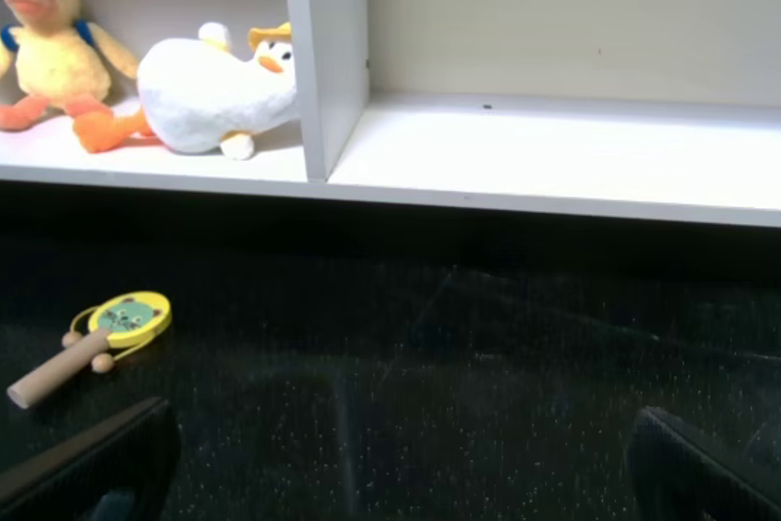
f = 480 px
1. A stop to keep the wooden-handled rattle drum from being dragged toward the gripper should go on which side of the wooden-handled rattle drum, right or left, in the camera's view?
Right
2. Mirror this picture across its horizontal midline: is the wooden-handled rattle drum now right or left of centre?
Left
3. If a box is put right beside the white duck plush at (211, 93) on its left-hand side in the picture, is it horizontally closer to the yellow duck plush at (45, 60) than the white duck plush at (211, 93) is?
Yes
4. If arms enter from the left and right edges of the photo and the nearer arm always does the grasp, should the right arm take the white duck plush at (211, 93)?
No
